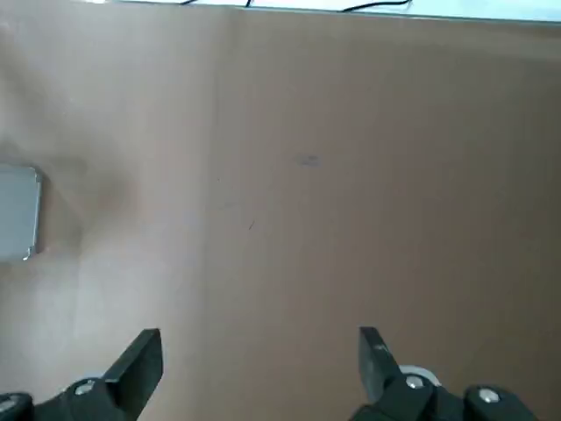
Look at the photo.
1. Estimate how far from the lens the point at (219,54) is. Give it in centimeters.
59.3 centimetres
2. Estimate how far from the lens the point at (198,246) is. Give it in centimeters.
60.4 centimetres
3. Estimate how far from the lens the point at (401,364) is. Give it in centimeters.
60.4 centimetres
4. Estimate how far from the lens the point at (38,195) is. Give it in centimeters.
59.2 centimetres
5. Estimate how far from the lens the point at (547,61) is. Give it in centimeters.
58.3 centimetres
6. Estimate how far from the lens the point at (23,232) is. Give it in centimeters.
56.8 centimetres
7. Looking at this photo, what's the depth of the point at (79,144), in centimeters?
60.2 centimetres
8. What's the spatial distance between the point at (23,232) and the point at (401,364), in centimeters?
69.3 centimetres
